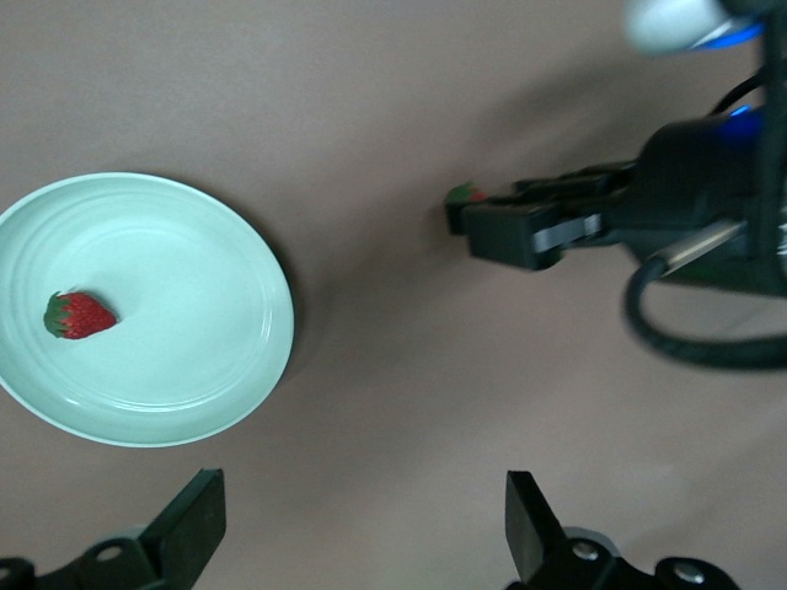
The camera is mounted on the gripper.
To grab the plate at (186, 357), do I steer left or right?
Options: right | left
left
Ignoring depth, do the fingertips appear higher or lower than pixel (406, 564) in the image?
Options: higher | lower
higher
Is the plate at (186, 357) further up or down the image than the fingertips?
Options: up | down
up
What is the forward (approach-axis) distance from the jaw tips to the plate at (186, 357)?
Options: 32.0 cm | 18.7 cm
18.7 cm
